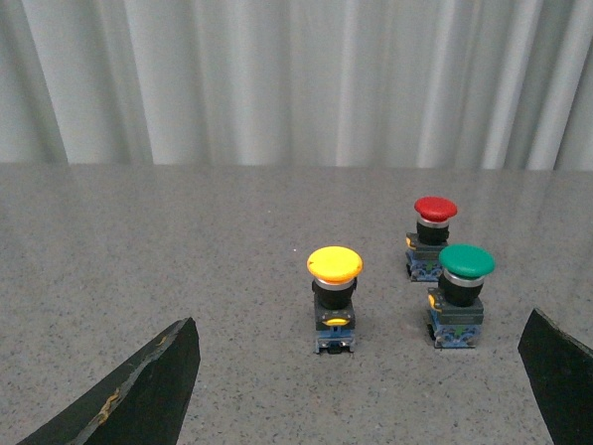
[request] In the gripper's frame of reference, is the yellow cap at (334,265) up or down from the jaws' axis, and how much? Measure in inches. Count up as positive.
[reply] -3.2
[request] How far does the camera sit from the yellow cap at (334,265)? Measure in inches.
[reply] 10.9
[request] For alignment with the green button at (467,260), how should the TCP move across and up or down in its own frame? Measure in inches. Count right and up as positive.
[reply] (3.8, -3.2)
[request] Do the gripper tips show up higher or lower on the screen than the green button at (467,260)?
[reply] lower
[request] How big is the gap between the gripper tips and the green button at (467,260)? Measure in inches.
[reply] 8.0
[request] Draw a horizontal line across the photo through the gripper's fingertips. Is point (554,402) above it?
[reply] no
